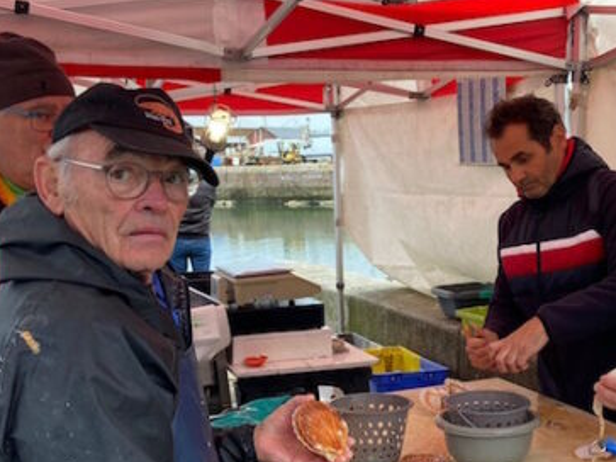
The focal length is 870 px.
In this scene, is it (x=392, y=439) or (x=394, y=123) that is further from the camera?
(x=394, y=123)

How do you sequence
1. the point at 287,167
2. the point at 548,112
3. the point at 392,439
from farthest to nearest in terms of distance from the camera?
the point at 287,167 → the point at 548,112 → the point at 392,439

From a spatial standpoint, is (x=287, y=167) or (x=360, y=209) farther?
(x=287, y=167)

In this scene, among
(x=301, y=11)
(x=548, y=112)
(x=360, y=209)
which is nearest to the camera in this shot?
(x=548, y=112)

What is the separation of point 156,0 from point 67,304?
10.5ft

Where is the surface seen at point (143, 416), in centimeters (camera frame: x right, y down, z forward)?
(-25, 29, 138)

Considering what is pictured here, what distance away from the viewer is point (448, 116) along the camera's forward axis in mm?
7350

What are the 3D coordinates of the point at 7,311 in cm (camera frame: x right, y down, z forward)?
(-47, 13, 144)

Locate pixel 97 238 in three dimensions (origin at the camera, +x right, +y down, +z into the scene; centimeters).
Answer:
(-35, 2, 152)

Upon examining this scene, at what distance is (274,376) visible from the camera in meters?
4.59

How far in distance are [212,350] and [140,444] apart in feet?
10.2

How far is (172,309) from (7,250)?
1.21ft

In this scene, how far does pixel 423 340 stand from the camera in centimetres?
734

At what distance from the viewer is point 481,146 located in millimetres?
6744

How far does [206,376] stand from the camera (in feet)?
17.0

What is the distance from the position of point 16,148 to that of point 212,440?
1231 millimetres

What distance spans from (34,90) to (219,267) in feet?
15.4

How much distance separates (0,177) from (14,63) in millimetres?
327

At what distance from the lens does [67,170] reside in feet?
5.08

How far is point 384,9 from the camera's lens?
4509mm

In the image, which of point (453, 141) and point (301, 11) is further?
point (453, 141)

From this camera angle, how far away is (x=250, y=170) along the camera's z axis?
127ft

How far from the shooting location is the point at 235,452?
1.97 m
